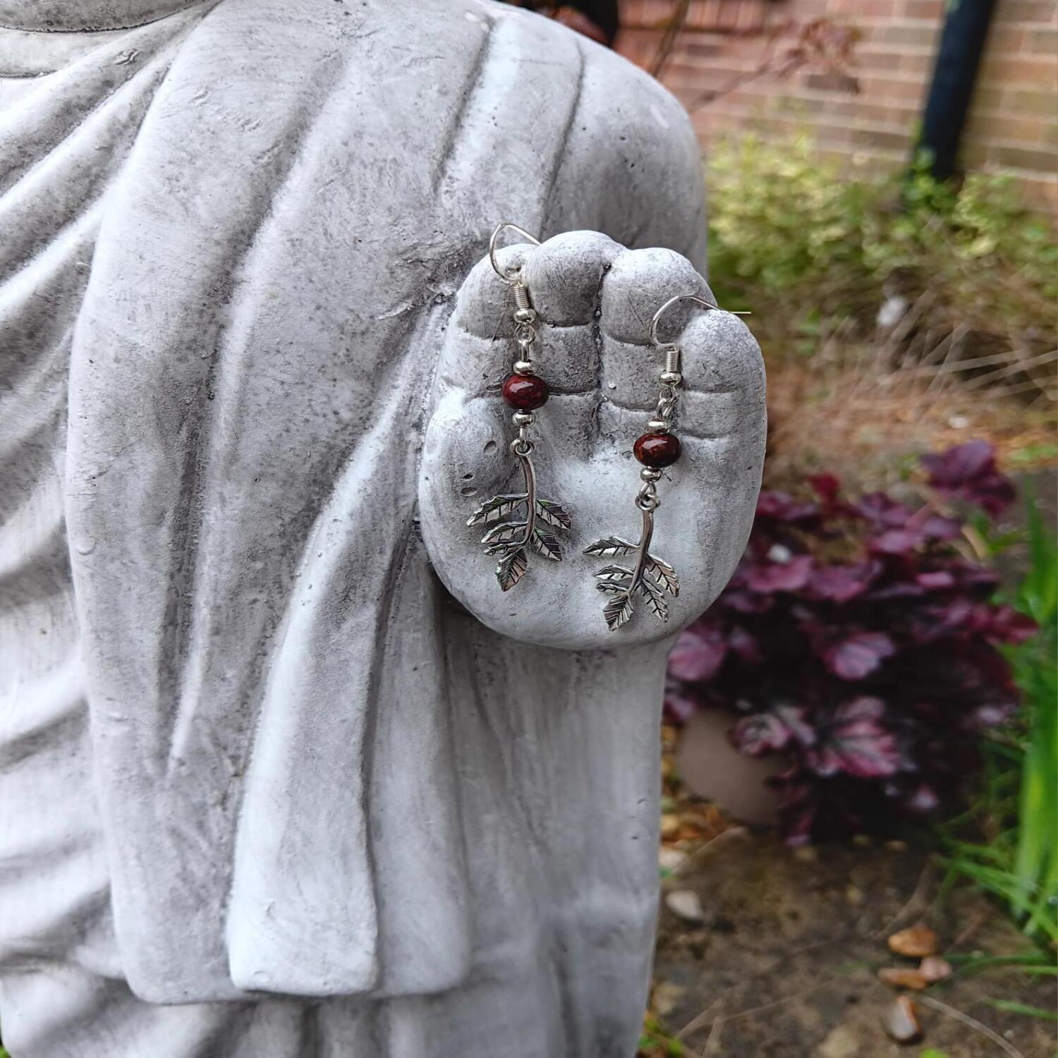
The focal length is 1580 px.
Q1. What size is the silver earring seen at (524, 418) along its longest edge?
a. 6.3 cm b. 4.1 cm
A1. a

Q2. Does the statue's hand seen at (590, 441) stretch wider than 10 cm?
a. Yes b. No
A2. b

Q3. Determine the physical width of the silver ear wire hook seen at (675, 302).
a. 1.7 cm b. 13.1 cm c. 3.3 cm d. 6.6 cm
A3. a

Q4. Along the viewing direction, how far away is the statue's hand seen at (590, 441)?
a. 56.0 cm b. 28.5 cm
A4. b

